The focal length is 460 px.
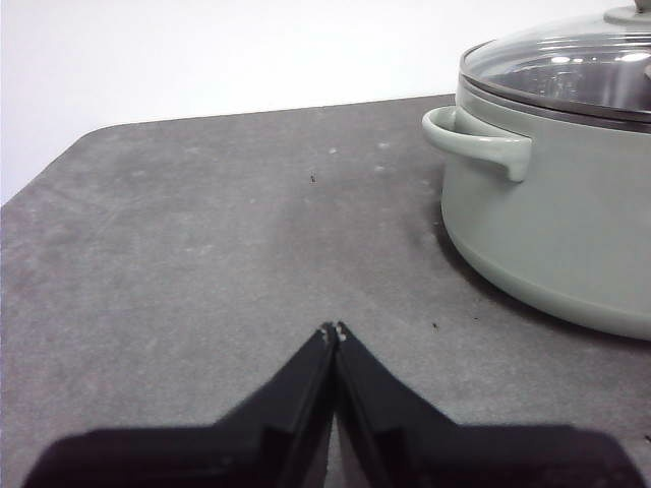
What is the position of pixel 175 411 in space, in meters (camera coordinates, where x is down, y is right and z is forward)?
(0.094, -0.089, 0.262)

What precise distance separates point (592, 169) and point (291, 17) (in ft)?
1.96

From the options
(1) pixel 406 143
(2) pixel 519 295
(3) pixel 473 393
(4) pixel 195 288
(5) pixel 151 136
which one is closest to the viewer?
(3) pixel 473 393

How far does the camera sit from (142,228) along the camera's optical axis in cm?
45.0

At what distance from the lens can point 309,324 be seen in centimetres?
31.5

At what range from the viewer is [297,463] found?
0.08 meters

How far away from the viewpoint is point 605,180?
22.5cm

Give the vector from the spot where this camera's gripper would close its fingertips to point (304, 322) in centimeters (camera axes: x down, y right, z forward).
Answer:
(2.7, -2.0, 18.4)

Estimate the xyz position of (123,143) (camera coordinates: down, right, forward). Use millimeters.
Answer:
(-148, -308, 683)

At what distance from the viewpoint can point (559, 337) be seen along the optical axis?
28.9 cm

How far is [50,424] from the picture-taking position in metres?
0.26

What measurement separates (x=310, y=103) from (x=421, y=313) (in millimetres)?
550

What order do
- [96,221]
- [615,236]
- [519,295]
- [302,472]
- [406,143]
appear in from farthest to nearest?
[406,143] → [96,221] → [519,295] → [615,236] → [302,472]

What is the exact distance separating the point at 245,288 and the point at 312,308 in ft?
0.20

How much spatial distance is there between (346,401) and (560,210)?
0.20 metres

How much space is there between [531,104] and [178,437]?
241mm

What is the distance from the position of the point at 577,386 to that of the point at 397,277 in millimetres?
140

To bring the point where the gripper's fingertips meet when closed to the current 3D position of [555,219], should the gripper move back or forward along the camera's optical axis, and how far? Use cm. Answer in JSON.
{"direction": "forward", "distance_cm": 11.7}

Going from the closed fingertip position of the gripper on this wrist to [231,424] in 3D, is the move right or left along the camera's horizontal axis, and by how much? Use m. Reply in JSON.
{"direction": "left", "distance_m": 0.017}

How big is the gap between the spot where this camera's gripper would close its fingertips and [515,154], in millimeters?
167

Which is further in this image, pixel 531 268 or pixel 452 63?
pixel 452 63

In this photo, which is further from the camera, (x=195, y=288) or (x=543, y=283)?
(x=195, y=288)

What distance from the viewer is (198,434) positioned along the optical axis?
0.184 ft

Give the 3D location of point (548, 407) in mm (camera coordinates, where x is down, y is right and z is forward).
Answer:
(87, 115, 247)

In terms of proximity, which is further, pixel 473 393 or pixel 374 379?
pixel 473 393

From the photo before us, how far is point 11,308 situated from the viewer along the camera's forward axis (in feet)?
1.16

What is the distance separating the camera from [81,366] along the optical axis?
0.30 meters
